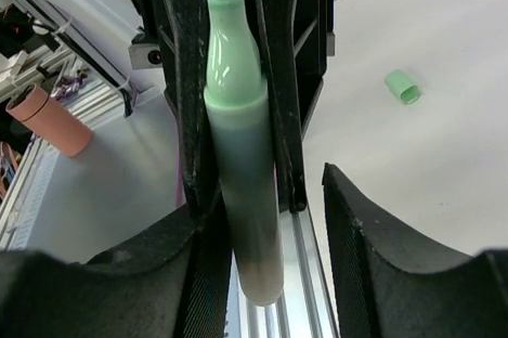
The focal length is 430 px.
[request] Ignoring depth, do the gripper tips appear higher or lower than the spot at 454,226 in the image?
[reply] higher
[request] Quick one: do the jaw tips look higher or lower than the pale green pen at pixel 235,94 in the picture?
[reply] lower
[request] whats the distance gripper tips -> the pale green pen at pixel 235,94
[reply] 6.3 centimeters
